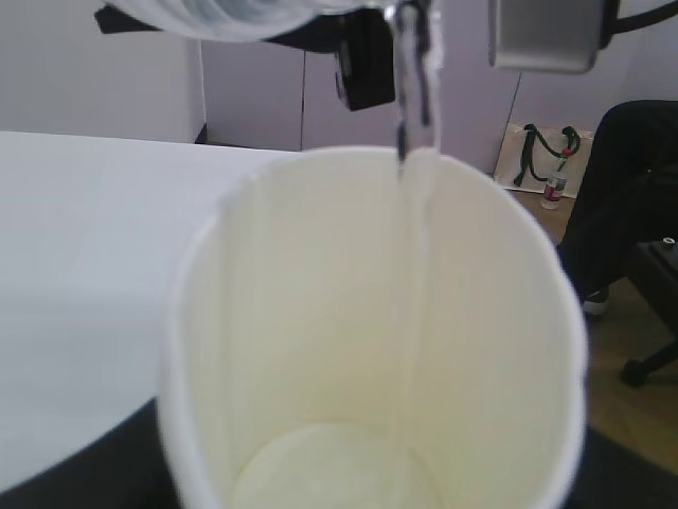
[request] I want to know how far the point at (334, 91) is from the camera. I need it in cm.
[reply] 193.9
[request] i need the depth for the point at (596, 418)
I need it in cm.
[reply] 118.6
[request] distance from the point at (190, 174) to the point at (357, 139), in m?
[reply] 1.669
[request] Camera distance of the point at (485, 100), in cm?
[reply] 205.5
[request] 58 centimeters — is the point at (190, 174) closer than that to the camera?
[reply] yep
